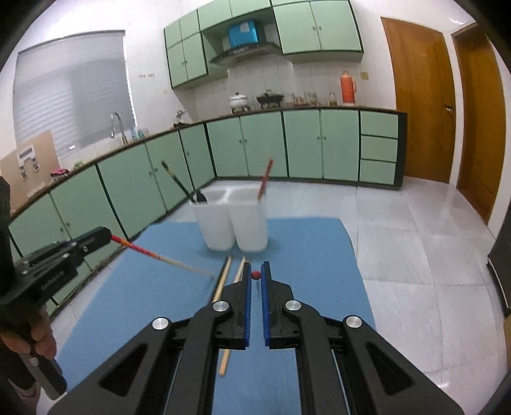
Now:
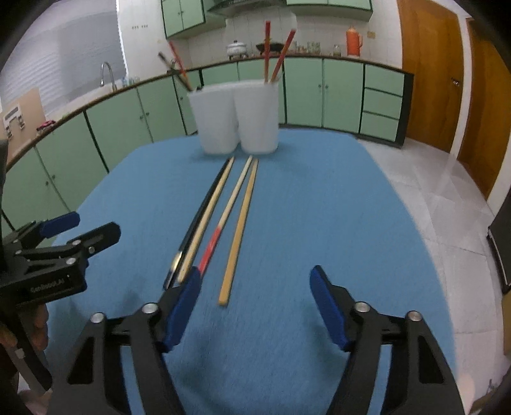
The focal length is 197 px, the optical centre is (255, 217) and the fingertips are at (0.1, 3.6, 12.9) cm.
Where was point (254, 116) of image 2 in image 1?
[246, 226]
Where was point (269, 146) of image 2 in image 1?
[260, 245]
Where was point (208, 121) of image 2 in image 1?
[209, 226]
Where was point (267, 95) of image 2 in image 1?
[257, 209]
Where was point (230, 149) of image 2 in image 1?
[228, 246]
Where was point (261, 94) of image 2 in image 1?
[252, 209]
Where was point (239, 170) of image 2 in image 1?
[235, 271]
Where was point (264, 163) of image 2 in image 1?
[255, 264]
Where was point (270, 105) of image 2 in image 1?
[259, 217]
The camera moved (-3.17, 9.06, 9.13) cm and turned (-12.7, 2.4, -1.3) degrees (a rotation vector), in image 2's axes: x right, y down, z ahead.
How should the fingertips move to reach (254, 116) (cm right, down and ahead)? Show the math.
In image 1: (246, 226)
Lens distortion: too large to triangulate
Estimated depth ≈ 27.8 cm
Right of the camera ≈ -0.1 cm
Down from the camera ≈ -15.8 cm
From the fingertips = (right, down, depth) - fingertips = (-0.1, -15.8, 27.8) - (0.1, 3.6, 12.9) = (-0.2, -19.4, 14.9) cm
Would the fingertips close on that exact spot? no
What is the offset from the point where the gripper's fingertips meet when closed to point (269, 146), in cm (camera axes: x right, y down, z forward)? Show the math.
In image 1: (260, 245)
Lens distortion: too large to triangulate
Estimated depth ≈ 31.7 cm
Right of the camera ≈ 2.3 cm
Down from the camera ≈ -12.0 cm
From the fingertips = (right, down, depth) - fingertips = (2.3, -12.0, 31.7) - (0.1, 3.6, 12.9) = (2.2, -15.6, 18.8) cm
Would the fingertips close on that exact spot? no
